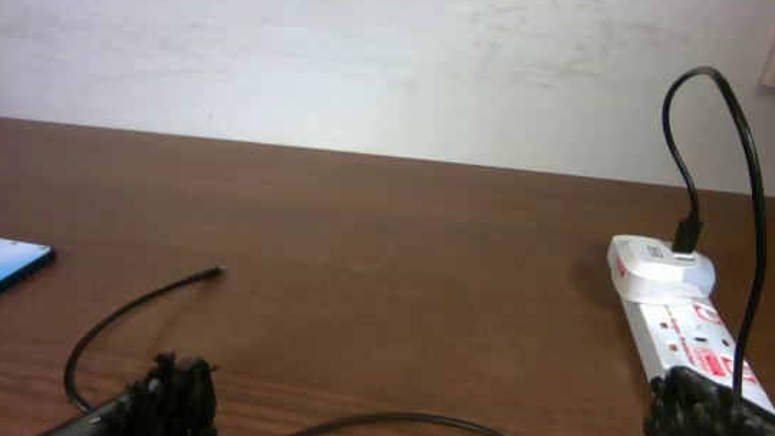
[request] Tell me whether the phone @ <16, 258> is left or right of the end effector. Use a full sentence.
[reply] To grasp the phone @ <16, 258>, the jaws have to slide left.
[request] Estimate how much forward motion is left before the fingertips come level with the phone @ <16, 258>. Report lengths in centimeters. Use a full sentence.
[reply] Ignoring sideways offset, the phone @ <16, 258> is ahead of the fingertips along the tool axis by 24.9 cm.
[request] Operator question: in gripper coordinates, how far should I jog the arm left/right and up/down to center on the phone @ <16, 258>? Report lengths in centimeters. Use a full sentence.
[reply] It's 34.3 cm to the left and 11.5 cm down in the gripper's frame.
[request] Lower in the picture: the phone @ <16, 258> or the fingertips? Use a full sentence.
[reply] The fingertips are lower in the picture.
